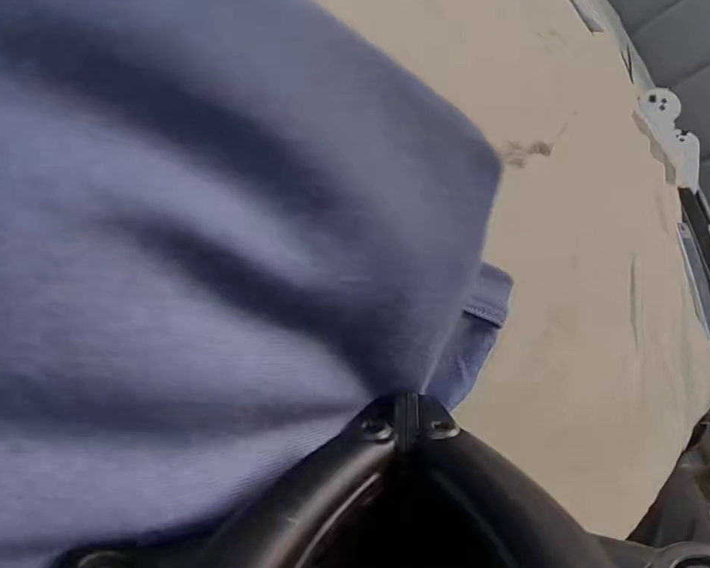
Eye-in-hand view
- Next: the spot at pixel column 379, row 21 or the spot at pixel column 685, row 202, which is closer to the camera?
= spot at pixel column 379, row 21
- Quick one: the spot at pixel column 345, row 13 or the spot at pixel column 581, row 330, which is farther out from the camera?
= spot at pixel column 581, row 330
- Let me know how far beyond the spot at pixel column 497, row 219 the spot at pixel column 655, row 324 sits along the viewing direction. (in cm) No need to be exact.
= 9
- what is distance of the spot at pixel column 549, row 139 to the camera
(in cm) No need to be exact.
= 26
